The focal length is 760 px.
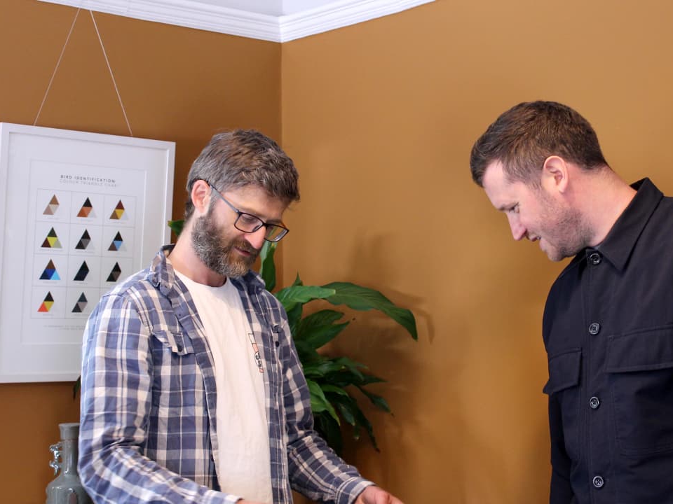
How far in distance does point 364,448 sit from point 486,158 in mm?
1464

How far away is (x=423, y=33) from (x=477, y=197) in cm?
68

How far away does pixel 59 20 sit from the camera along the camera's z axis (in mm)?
2819

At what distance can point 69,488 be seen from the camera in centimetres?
234

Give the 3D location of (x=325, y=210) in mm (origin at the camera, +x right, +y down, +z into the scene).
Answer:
(-45, -172, 3133)

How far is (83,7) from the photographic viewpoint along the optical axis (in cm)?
286

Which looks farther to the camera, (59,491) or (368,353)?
(368,353)

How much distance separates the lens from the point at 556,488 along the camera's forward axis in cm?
197

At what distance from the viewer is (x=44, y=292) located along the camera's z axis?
2663mm

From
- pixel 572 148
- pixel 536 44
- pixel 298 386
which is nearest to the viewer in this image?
pixel 572 148

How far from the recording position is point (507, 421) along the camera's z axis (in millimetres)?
2542

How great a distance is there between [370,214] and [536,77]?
2.71ft

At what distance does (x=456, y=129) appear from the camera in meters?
2.74

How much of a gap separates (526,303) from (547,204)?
29.5 inches

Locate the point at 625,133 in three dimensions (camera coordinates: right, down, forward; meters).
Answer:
(0.89, -0.37, 2.33)

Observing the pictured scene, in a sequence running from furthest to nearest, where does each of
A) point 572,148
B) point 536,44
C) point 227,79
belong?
point 227,79, point 536,44, point 572,148

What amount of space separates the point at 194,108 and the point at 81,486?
1.51 meters

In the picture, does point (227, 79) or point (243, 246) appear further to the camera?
point (227, 79)

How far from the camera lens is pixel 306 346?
269 centimetres

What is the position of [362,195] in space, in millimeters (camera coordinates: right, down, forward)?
(102, -224, 3011)

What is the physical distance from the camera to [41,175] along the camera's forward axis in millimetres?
2673

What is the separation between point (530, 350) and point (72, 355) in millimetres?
1590

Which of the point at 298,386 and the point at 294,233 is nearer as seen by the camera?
the point at 298,386
